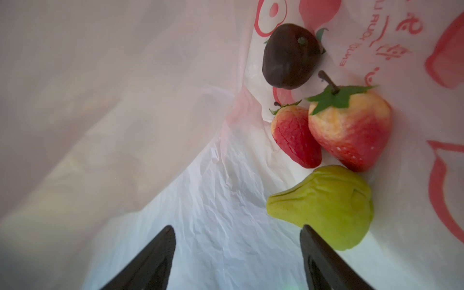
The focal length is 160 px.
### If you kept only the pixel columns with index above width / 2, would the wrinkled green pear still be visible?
Yes.

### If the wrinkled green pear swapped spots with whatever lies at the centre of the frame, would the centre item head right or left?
Right.

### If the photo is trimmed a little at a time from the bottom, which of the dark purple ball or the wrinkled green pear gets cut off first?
The wrinkled green pear.

